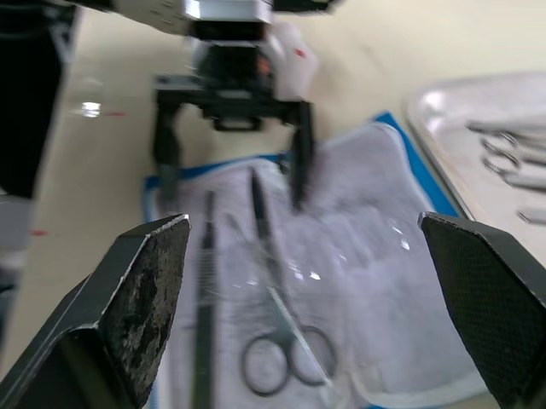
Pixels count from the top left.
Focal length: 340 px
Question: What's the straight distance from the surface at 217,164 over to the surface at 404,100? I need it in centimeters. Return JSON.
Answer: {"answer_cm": 17.5}

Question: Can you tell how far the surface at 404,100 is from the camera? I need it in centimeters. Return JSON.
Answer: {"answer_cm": 28.8}

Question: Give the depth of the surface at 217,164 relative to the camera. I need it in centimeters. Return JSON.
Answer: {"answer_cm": 23.6}

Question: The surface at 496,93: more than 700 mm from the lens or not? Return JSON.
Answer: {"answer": false}

